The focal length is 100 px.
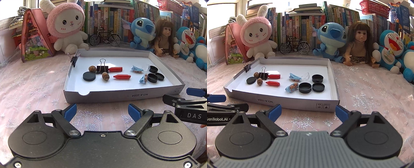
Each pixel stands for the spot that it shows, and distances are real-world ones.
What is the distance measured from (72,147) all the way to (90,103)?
142 millimetres

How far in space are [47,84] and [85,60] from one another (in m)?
0.152

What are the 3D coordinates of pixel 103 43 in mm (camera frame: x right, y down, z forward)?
(3, -217, 514)

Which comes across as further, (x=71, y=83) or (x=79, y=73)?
(x=79, y=73)

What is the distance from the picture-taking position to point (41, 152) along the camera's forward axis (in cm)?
3.4

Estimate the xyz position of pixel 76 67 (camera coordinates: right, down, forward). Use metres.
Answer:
(-0.078, -0.040, 0.276)

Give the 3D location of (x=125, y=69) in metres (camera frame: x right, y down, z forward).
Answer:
(0.069, -0.037, 0.291)

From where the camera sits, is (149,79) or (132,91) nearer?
(132,91)

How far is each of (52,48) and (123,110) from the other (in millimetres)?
384

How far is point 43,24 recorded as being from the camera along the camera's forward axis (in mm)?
304

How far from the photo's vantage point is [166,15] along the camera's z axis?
0.454 meters

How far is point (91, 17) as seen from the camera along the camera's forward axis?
0.442m

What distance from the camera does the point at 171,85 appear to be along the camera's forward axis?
9.48 inches

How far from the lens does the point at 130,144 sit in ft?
0.155

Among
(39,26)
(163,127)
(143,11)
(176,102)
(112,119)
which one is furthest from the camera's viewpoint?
(143,11)

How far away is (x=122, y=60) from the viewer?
1.125 feet

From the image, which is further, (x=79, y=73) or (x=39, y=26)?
(x=39, y=26)

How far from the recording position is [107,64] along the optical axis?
0.311 m

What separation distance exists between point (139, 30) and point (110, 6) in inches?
8.29

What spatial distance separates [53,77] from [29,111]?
0.390 ft

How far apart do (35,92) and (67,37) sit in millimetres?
270

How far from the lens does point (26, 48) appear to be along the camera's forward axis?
32.1 cm

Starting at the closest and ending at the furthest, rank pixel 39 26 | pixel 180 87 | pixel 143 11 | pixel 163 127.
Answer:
pixel 163 127
pixel 180 87
pixel 39 26
pixel 143 11
